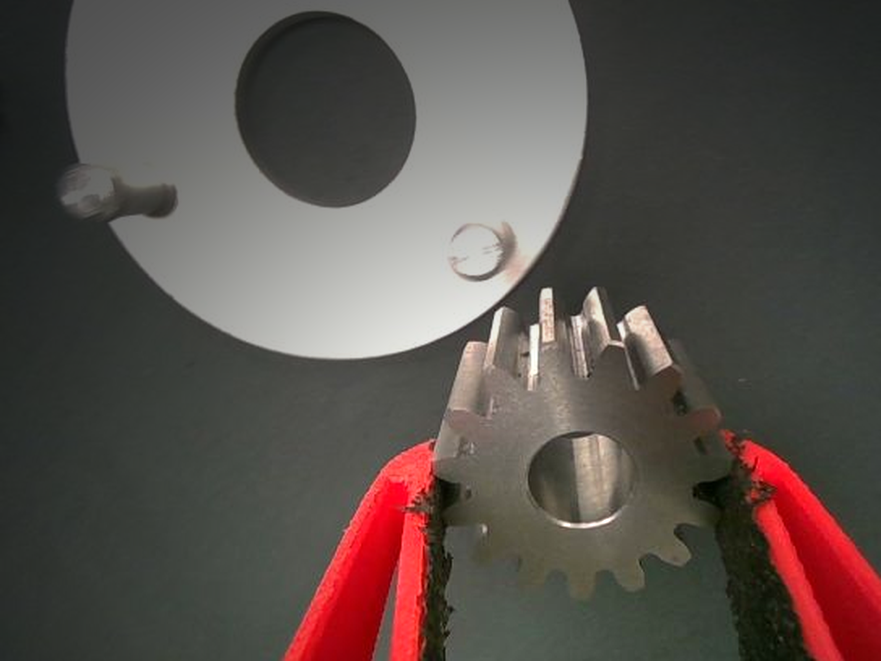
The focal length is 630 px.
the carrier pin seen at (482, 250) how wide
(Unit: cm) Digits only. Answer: 1.4
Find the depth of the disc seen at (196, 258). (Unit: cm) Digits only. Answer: 17.1
